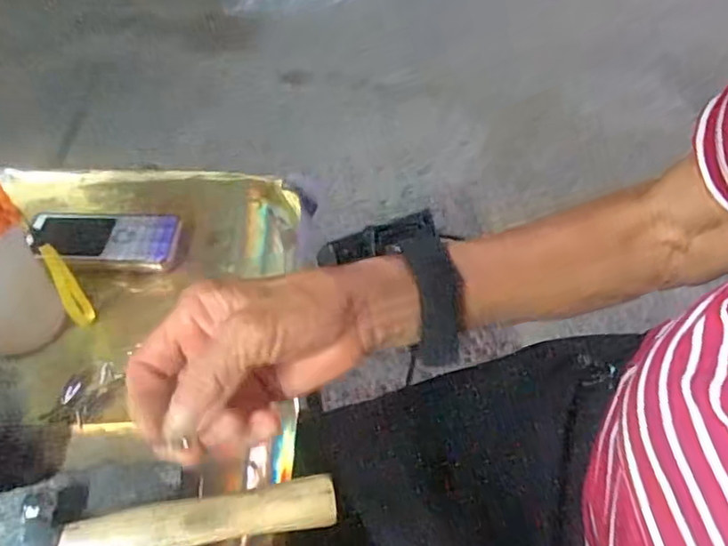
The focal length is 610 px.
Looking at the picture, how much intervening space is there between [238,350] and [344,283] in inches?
2.24

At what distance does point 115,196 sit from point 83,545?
13.55 inches

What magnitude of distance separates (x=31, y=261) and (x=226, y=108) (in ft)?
4.392

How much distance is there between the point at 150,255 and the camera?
482 millimetres

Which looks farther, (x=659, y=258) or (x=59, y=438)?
(x=59, y=438)

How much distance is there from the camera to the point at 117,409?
41.3 cm

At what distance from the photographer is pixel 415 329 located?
305mm

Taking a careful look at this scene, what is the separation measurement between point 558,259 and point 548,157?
115.9cm

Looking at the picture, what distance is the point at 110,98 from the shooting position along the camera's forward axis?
1.594 m

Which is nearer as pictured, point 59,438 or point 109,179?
point 59,438

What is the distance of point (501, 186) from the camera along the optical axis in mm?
1382

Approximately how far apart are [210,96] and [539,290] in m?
1.468

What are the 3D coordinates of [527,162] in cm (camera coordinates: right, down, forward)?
(37.6, -25.5, 140.4)

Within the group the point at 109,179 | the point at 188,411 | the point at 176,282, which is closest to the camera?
the point at 188,411

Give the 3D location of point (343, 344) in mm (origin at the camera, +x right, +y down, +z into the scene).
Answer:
(-10, 33, 283)

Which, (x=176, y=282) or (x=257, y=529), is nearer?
(x=257, y=529)

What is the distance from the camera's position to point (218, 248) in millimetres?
505

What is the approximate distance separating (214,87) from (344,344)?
148.7cm

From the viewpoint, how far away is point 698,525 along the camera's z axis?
247mm

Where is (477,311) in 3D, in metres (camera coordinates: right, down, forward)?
(0.059, 0.020, 0.318)

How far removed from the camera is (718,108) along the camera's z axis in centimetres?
28.2

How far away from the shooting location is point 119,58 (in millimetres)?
1579

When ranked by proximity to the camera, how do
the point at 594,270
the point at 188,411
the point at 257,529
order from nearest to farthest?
the point at 188,411 < the point at 257,529 < the point at 594,270
